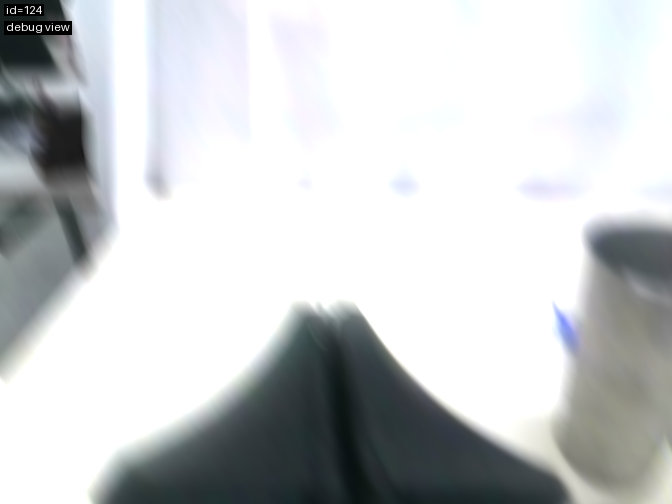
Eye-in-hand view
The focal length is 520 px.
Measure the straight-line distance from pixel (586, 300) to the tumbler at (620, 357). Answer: They're about 34 mm apart.
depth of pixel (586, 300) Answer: 292 mm from the camera.
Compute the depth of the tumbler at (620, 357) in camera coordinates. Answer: 285 mm from the camera.
